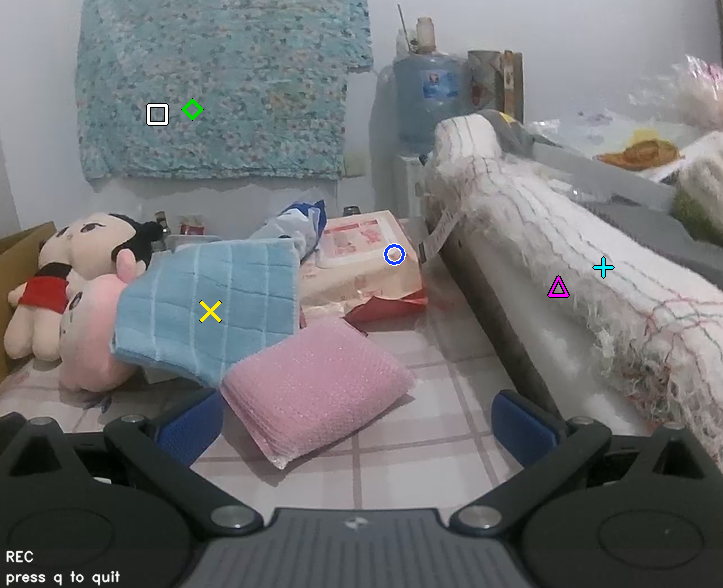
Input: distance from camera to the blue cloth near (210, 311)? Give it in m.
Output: Depth: 0.336 m.
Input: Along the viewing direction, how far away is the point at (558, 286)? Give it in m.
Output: It's 0.235 m away.
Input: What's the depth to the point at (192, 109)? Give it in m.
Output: Looks like 1.560 m.
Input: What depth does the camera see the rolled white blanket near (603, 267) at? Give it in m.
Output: 0.213 m from the camera.
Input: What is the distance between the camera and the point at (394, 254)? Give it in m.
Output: 0.411 m, roughly.
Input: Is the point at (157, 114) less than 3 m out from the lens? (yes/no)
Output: Yes
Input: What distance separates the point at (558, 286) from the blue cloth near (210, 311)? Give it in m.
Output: 0.273 m
